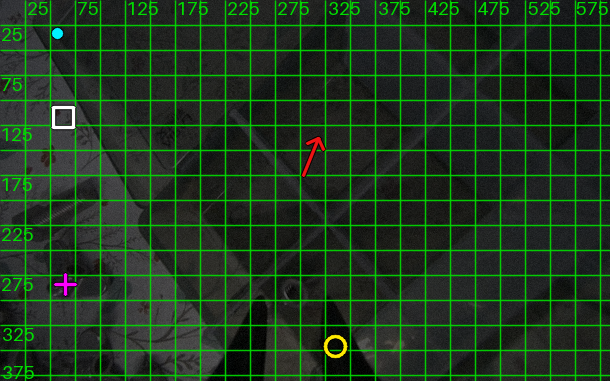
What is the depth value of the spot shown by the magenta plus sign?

The scene depth at the spot shown by the magenta plus sign is 15.7 cm.

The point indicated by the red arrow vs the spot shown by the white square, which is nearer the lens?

Of the point indicated by the red arrow and the spot shown by the white square, the camera is closer to the point indicated by the red arrow.

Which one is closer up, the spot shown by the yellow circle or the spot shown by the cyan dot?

In the depth comparison of the spot shown by the yellow circle and the spot shown by the cyan dot, the closer one is the spot shown by the yellow circle.

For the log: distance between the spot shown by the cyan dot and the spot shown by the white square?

The direct distance between the spot shown by the cyan dot and the spot shown by the white square works out to 6.8 cm.

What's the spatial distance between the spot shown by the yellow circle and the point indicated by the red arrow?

The segment joining the spot shown by the yellow circle and the point indicated by the red arrow has a length of 11.0 cm.

